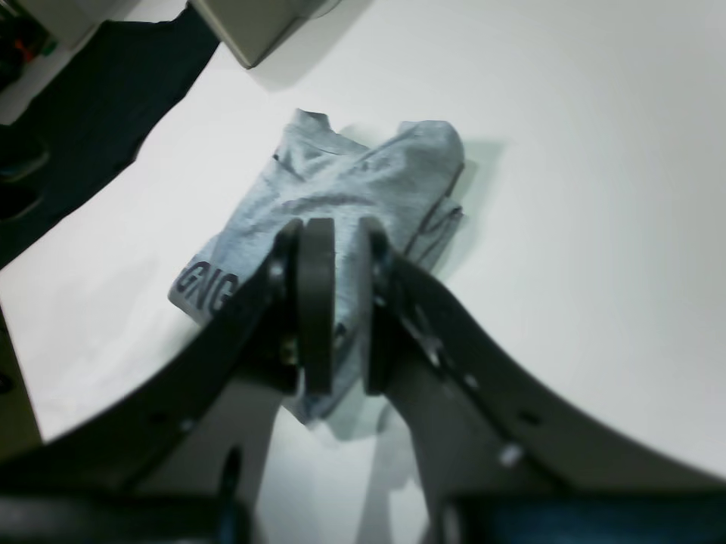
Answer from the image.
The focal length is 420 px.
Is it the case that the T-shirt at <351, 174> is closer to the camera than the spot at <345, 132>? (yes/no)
yes

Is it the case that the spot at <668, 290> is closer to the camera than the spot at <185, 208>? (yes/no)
yes

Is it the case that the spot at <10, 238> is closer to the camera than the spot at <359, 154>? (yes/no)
no

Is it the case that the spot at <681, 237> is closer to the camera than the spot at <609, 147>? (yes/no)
yes

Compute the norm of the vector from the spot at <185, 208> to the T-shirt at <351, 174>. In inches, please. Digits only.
9.8

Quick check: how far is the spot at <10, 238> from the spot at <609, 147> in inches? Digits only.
29.7

